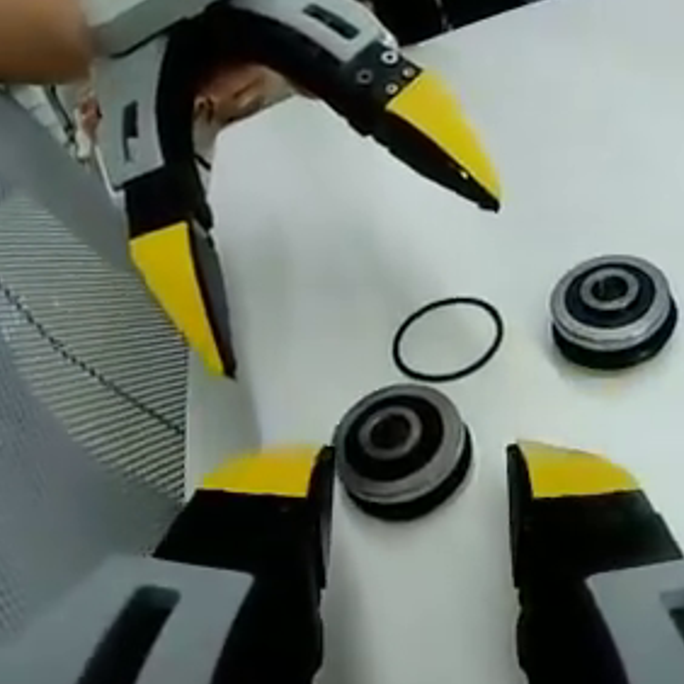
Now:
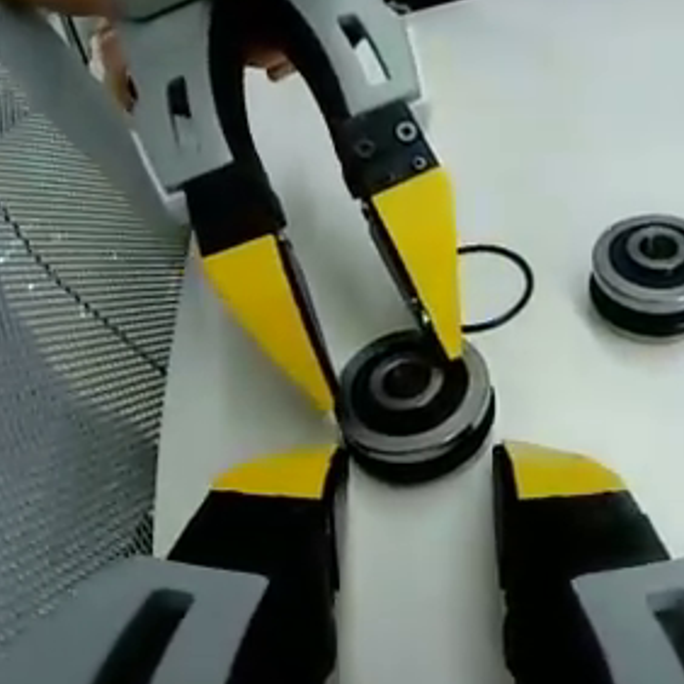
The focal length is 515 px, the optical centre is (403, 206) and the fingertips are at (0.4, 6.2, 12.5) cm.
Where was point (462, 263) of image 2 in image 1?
[434, 316]
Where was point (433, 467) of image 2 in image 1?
[420, 505]
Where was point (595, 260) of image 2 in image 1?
[553, 308]
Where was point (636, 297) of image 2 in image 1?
[593, 338]
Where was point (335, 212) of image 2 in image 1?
[314, 272]
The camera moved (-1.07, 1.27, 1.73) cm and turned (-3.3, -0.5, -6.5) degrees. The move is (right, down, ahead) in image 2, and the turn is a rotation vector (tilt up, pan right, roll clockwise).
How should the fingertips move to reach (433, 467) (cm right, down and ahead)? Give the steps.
In image 1: (420, 505)
Lens distortion: too large to triangulate
Estimated depth ≈ 11.4 cm
Right of the camera ≈ 0.7 cm
Down from the camera ≈ 6.4 cm
Offset = (right, down, depth) - fingertips = (0.7, 6.4, 11.4) - (0.4, 6.2, 12.5) = (0.3, 0.2, -1.1) cm
Would the fingertips close on that exact spot? yes
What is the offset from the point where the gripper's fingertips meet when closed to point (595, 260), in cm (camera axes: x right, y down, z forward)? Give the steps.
In image 1: (553, 308)
Lens distortion: too large to triangulate
Estimated depth ≈ 15.1 cm
Right of the camera ≈ 5.9 cm
Down from the camera ≈ 1.7 cm
Offset = (right, down, depth) - fingertips = (5.9, 1.7, 15.1) - (0.4, 6.2, 12.5) = (5.5, -4.5, 2.6) cm
Would the fingertips close on that exact spot? no
